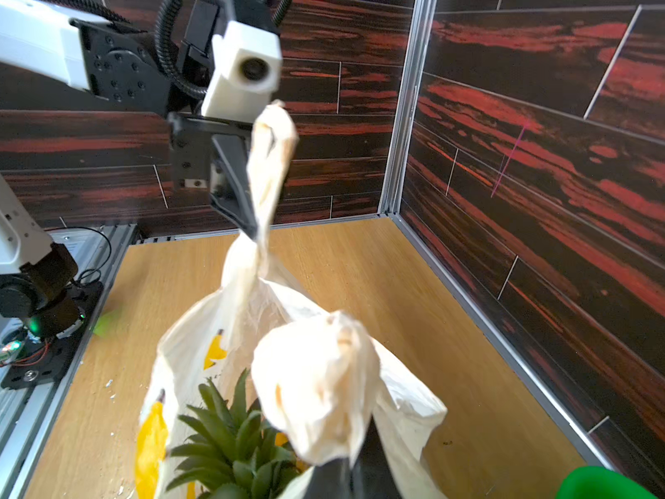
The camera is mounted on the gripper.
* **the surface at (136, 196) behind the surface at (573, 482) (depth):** 45.5 centimetres
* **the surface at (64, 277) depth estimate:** 44.4 centimetres
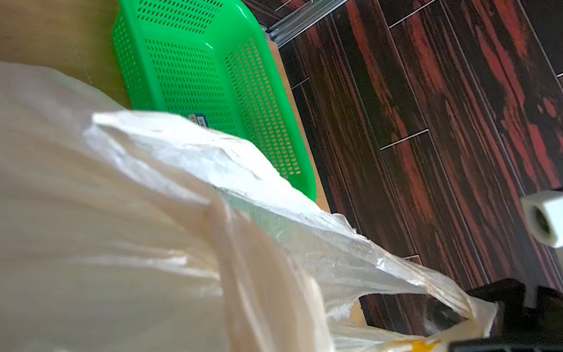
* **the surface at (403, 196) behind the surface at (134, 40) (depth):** 31.1 centimetres
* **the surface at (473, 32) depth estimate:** 57.3 centimetres
